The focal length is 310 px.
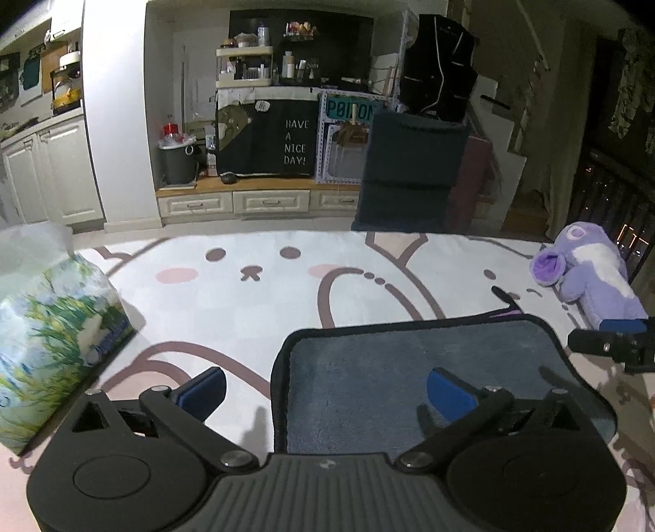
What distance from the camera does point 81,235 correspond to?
165.2 cm

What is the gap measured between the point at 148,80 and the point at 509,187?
259.6 centimetres

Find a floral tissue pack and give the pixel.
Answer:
(49,336)

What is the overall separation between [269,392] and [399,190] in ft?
3.156

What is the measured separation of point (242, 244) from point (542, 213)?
2.920m

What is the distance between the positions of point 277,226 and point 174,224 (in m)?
0.705

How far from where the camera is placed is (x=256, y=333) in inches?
10.32

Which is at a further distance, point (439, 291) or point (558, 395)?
point (439, 291)

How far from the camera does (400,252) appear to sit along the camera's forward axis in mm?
381

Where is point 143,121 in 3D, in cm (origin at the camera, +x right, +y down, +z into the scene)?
(-105.3, -101.9, 130.8)

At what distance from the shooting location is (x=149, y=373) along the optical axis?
0.709 ft

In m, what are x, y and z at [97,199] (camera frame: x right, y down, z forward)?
(-1.548, -0.669, 1.562)

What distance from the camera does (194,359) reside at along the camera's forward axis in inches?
9.22

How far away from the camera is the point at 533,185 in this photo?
2326 mm

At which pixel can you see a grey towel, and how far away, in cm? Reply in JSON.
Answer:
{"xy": [389, 368], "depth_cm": 23.7}

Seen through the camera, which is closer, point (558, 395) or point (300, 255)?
point (558, 395)

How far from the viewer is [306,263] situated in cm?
34.3

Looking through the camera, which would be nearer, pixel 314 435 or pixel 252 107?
pixel 314 435

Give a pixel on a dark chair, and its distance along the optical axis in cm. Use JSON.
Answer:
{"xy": [414, 176], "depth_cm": 98.3}

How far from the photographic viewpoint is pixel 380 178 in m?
0.961
